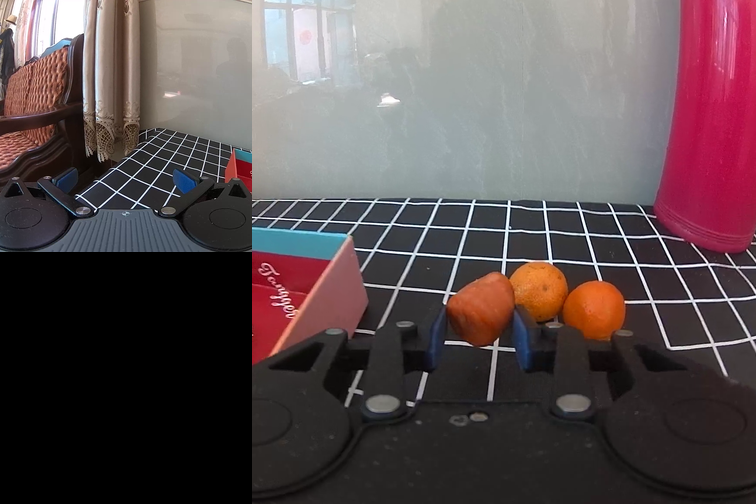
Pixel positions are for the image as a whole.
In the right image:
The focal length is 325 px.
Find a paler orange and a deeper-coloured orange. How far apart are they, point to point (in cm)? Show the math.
Paler orange: pixel (539, 289), depth ≈ 19.0 cm
Deeper-coloured orange: pixel (593, 309), depth ≈ 17.3 cm
Difference in the image plane ≈ 3.0 cm
Depth difference = 19.0 - 17.3 = 1.7 cm
Distance = √(difference in the image plane² + depth difference²) = √(3.0² + 1.7²) = 3.4 cm
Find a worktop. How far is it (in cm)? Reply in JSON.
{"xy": [573, 239], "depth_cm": 29.1}
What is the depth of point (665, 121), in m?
0.325
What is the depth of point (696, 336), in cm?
18.2
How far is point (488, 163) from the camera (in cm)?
38.0
